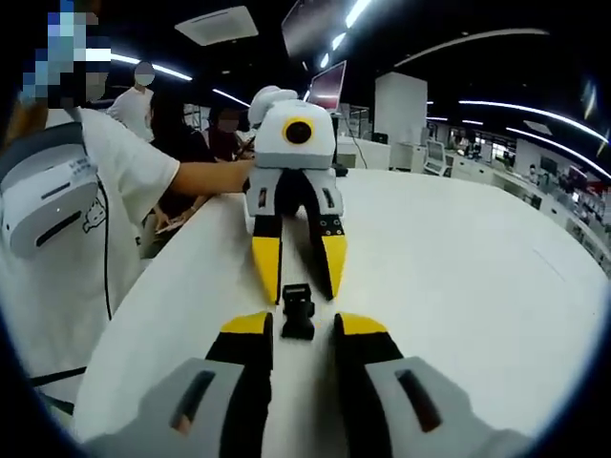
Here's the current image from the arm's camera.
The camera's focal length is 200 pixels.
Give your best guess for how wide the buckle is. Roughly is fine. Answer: around 2 centimetres
